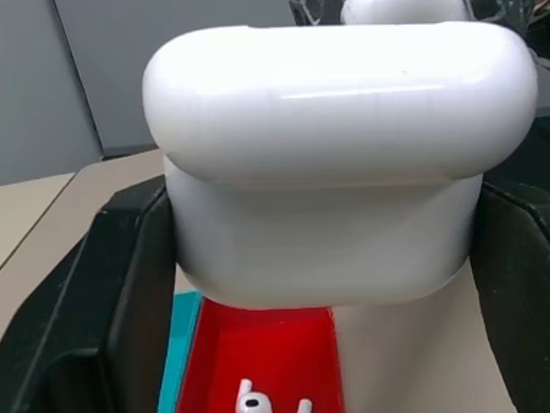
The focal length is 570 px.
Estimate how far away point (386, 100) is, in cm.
7.1
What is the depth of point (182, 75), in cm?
7.2
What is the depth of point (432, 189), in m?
0.084
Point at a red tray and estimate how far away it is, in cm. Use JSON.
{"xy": [283, 350], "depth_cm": 30.3}
